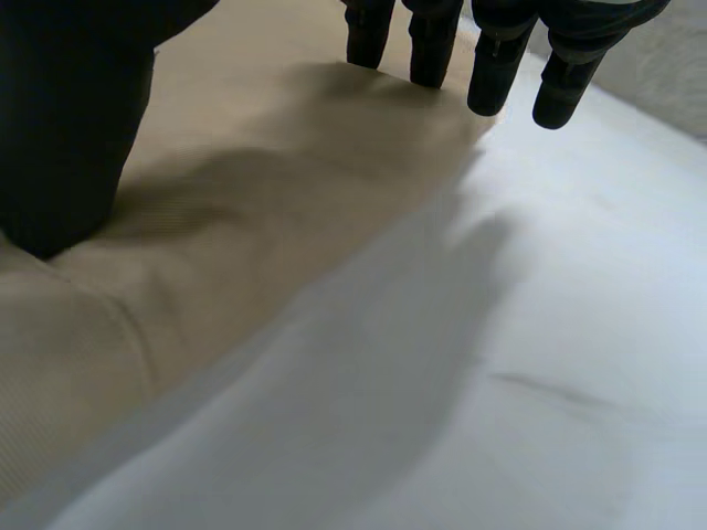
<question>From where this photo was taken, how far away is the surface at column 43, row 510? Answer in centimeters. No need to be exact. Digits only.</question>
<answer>8</answer>
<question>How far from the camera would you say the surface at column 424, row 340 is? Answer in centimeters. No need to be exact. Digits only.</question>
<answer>14</answer>
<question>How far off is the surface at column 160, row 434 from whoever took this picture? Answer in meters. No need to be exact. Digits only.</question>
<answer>0.09</answer>
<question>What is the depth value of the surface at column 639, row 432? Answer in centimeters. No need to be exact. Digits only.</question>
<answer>13</answer>
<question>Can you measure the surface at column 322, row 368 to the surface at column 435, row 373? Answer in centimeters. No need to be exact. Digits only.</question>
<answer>3</answer>
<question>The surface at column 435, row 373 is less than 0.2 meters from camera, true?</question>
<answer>Yep.</answer>
